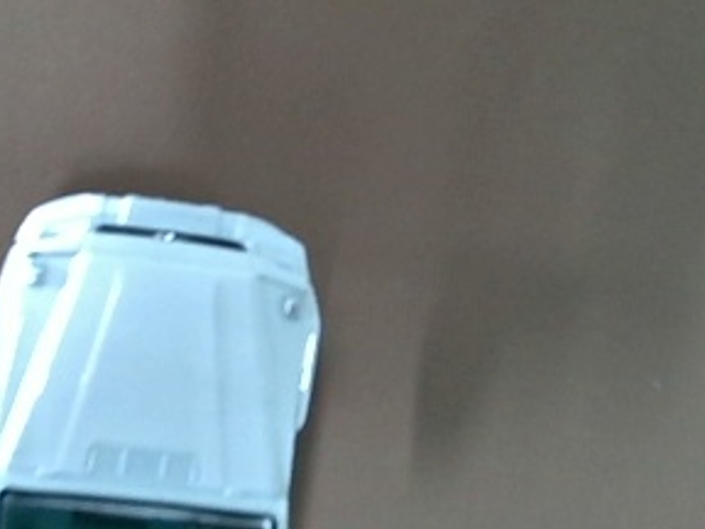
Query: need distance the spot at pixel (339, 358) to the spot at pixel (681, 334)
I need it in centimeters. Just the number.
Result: 6.6
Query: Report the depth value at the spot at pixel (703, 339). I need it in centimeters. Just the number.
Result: 19.4
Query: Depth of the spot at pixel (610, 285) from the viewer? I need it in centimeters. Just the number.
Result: 18.7
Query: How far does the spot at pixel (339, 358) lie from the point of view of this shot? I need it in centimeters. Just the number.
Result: 18.0
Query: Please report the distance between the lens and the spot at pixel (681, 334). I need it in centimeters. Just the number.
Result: 19.3
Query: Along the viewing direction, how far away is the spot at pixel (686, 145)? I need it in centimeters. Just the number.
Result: 18.3
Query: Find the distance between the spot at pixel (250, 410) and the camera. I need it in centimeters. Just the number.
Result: 14.8
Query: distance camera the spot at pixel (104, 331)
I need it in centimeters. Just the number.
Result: 14.0
